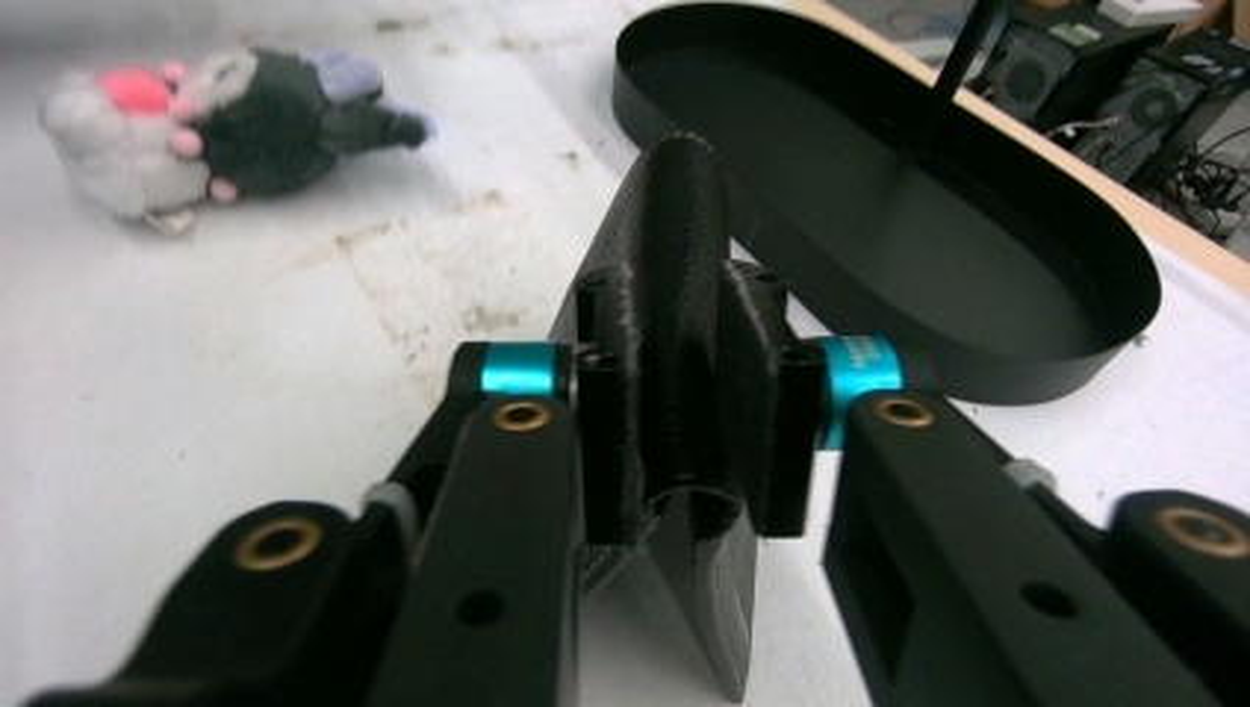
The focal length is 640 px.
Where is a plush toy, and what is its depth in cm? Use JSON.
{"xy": [228, 128], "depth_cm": 24.4}
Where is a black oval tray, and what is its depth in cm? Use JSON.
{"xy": [938, 243], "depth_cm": 31.1}
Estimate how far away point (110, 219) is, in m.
0.261
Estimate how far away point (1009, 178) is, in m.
0.326
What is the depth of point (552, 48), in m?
0.394
